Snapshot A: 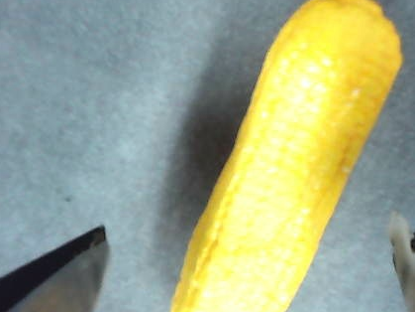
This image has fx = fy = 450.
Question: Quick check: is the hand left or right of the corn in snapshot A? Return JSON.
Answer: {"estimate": "left"}

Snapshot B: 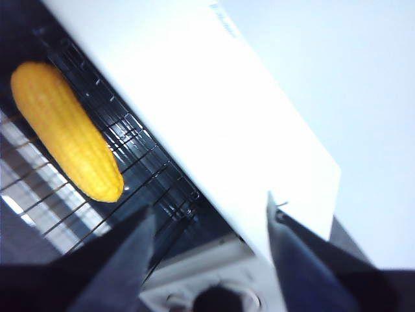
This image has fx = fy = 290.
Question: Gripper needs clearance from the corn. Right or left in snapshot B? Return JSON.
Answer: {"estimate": "right"}

